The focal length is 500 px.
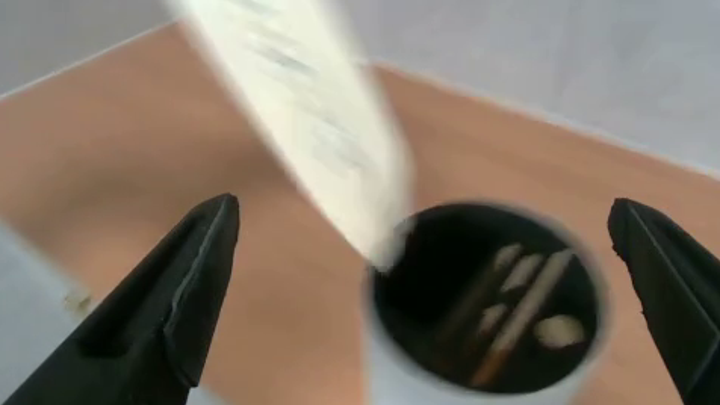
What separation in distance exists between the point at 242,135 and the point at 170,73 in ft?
0.931

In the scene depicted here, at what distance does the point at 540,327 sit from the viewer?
0.914 feet

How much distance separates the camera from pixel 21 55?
33.81 inches

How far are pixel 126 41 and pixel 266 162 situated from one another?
0.466m

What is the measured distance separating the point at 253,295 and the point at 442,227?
284 millimetres

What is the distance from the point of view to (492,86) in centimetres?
76.0

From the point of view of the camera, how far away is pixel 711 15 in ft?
1.740

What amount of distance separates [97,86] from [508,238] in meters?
0.882

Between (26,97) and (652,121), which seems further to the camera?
(26,97)

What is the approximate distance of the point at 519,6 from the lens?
66.3 cm

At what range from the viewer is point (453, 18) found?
73.6cm

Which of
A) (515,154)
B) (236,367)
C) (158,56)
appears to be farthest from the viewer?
(158,56)

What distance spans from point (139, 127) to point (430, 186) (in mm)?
486

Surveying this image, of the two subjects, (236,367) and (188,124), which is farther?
(188,124)

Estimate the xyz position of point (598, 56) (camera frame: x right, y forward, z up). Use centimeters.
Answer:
(31.3, 63.4, 19.2)

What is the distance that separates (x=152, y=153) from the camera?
76.7 centimetres

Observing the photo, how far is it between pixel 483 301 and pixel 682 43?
1.557ft

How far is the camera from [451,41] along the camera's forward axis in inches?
29.87

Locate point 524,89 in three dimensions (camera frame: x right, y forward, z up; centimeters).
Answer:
(24.5, 72.8, 16.8)

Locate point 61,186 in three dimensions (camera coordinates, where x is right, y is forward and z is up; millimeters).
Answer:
(-416, 715, 21)

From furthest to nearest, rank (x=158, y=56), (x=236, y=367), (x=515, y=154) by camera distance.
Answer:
(x=158, y=56)
(x=515, y=154)
(x=236, y=367)

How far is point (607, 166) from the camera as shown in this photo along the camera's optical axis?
0.679m

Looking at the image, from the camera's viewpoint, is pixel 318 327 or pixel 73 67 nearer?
pixel 318 327
